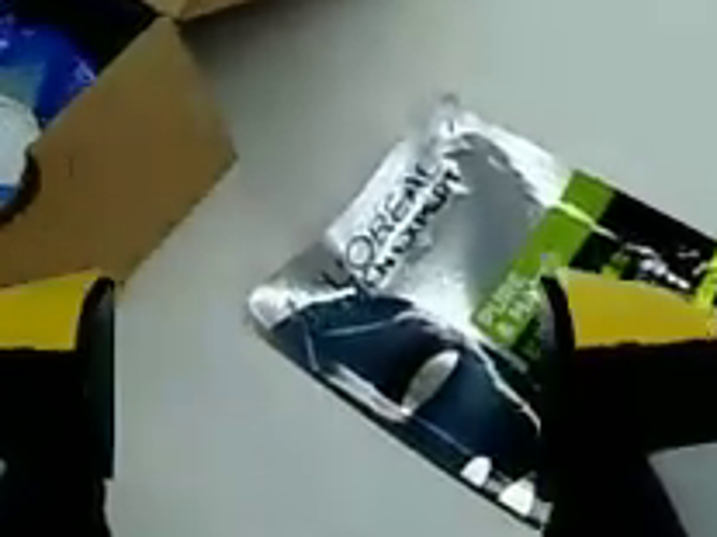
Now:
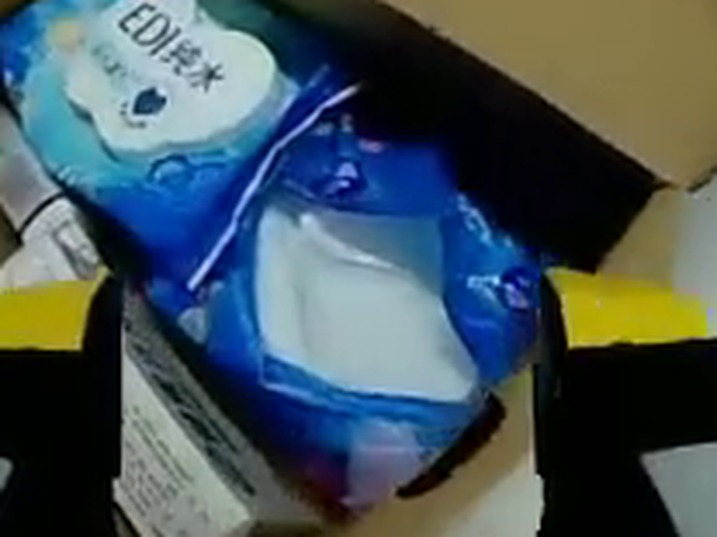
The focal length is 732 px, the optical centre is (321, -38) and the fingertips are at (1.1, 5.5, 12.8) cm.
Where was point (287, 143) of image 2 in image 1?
out of view
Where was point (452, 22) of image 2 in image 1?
out of view
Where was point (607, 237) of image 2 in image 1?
[112, 54]
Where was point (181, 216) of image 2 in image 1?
out of view
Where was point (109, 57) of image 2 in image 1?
out of view
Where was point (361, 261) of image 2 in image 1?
[1, 102]
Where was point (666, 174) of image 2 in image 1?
[161, 9]
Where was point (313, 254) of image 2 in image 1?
out of view
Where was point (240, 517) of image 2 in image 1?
out of view
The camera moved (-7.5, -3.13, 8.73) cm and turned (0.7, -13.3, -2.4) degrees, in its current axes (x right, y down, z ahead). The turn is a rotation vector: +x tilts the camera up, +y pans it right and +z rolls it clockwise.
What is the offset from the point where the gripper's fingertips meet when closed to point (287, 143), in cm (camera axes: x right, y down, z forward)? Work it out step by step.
Same point in image 1: out of view, so can't triangulate
Estimated depth ≈ 23.5 cm
Right of the camera ≈ -1.1 cm
Down from the camera ≈ 6.0 cm
From the fingertips = (right, down, depth) - fingertips = (-1.1, 6.0, 23.5) - (1.1, 5.5, 12.8) = (-2.2, 0.5, 10.7) cm
Between the fingers? no
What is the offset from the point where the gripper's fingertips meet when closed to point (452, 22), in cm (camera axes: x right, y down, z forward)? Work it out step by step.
Same point in image 1: out of view, so can't triangulate
Estimated depth ≈ 20.3 cm
Right of the camera = (x - centre x) × depth / focal length = (452 - 321) × 20.3 / 732 = 3.6 cm
Down from the camera = (y - centre y) × depth / focal length = (22 - (-38)) × 20.3 / 732 = 1.7 cm
From the fingertips = (right, down, depth) - fingertips = (3.6, 1.7, 20.3) - (1.1, 5.5, 12.8) = (2.5, -3.8, 7.5) cm
Between the fingers? no
